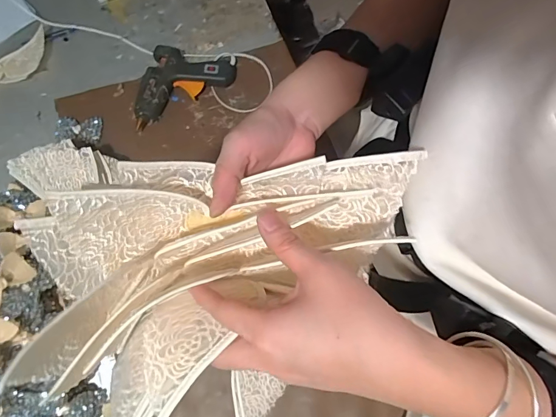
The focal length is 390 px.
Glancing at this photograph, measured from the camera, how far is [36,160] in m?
0.603

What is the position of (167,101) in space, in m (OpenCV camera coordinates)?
(-0.211, -0.203, 0.711)

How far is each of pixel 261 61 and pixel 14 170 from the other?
0.495 meters

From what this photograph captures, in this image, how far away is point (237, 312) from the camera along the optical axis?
261mm

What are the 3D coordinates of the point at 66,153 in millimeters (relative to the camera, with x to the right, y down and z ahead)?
(-354, -92, 616)

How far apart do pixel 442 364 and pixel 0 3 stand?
3.329ft

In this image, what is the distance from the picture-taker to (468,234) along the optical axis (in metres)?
0.308

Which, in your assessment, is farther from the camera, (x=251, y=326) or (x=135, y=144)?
(x=135, y=144)

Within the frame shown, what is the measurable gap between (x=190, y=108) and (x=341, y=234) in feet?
1.664

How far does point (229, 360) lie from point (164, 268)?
3.43 inches

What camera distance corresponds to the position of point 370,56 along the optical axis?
1.109 ft

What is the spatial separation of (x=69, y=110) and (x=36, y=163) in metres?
0.159

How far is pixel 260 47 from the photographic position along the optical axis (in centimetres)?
78.2

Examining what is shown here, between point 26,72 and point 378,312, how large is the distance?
31.83 inches

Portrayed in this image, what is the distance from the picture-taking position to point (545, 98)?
217mm

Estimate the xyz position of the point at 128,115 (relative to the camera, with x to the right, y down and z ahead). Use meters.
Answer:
(-0.293, -0.181, 0.726)

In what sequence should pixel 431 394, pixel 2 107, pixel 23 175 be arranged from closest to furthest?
pixel 431 394 < pixel 23 175 < pixel 2 107

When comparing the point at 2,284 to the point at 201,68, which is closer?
the point at 2,284

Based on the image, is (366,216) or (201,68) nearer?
(366,216)

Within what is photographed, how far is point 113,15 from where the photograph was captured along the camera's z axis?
31.30 inches

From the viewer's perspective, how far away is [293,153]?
330 millimetres

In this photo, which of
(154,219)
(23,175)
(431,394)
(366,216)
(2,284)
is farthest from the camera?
(23,175)

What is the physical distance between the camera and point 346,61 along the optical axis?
13.21 inches
